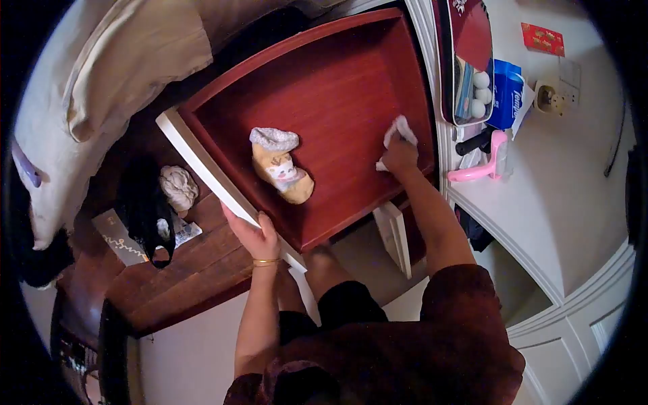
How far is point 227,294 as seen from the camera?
1.102 meters

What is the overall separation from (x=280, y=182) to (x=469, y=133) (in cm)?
42.5

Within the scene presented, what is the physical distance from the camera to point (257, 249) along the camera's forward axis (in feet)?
1.149

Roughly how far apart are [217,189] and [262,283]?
0.602ft

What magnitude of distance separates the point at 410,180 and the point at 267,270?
34.0 centimetres

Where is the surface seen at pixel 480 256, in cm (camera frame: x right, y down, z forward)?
(64.8, 24.2, 65.9)

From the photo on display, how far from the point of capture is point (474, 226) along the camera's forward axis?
0.500 m

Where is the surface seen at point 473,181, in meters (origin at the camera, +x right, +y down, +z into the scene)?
(0.346, -0.038, 0.391)

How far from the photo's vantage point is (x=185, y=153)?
240 mm

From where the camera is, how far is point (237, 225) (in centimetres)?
33.5

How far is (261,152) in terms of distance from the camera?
1.357 ft

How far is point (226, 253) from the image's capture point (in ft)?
3.376

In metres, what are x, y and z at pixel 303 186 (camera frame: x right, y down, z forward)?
(-0.052, -0.029, 0.506)

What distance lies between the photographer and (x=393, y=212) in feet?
1.681

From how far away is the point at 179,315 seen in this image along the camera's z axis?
1069 millimetres

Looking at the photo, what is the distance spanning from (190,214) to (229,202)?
66.8cm
